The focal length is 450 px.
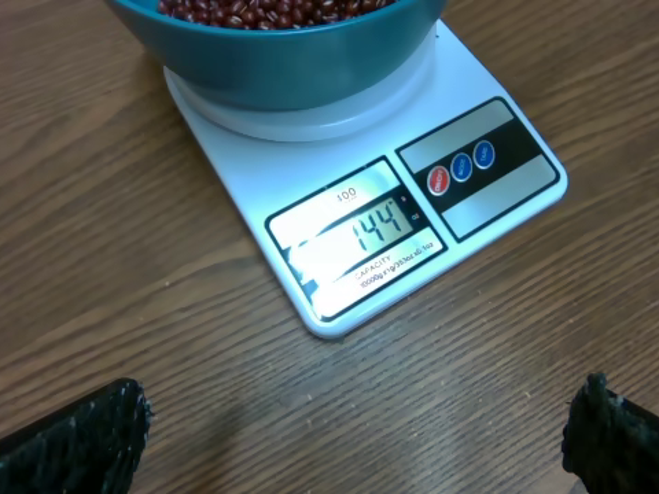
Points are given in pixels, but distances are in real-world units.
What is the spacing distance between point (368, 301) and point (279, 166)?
0.08 m

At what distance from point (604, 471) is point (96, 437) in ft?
0.31

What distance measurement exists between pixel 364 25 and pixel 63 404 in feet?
0.65

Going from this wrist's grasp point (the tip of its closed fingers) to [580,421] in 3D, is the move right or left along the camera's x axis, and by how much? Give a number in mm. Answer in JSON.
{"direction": "right", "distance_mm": 46}

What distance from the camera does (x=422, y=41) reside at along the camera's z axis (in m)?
0.20

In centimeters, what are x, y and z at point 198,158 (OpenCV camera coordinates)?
(-7.0, -4.8, 24.7)

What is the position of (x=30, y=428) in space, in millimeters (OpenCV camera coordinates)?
(-47, 29, 73)

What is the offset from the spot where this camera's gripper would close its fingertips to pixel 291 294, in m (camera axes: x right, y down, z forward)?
(-0.023, -0.013, 0.104)

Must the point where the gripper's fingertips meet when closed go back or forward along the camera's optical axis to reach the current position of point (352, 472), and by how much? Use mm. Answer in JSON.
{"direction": "forward", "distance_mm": 91}

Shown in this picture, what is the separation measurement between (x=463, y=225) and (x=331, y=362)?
3.50 inches

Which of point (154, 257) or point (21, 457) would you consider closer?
point (21, 457)

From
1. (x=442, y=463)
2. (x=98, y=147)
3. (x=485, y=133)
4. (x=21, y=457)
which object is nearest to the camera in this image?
(x=21, y=457)

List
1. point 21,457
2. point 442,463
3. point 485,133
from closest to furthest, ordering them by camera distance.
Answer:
1. point 21,457
2. point 442,463
3. point 485,133

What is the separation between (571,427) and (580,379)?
122 millimetres

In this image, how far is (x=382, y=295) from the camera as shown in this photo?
0.651ft

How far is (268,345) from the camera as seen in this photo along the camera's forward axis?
208 mm

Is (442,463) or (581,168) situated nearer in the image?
(442,463)

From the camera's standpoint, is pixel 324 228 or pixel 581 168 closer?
pixel 324 228

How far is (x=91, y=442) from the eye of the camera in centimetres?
8.0

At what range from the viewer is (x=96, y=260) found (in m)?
0.23

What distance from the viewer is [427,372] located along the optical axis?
0.20 m

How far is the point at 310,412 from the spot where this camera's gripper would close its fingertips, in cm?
10.9

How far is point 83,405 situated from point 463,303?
6.64 inches

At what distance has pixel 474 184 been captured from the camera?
21.5 centimetres

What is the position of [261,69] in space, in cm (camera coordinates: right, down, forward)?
(-2.4, -6.3, 16.0)

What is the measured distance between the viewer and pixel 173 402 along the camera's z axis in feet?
0.66

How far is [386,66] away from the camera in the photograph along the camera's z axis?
7.31 inches
